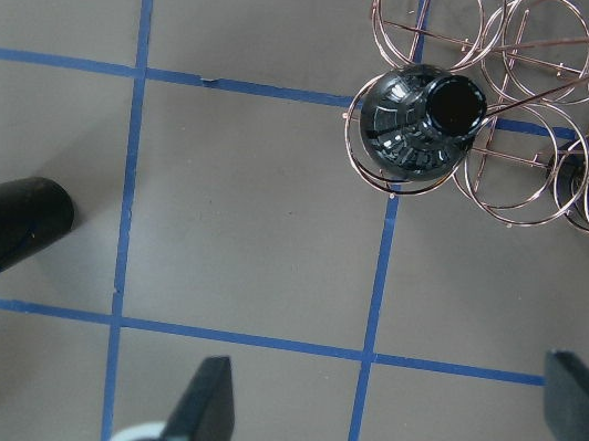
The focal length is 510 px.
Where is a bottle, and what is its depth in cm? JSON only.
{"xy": [424, 112], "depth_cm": 21.2}
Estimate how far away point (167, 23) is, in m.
0.456
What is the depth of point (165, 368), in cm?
49.8
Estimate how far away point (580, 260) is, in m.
0.479
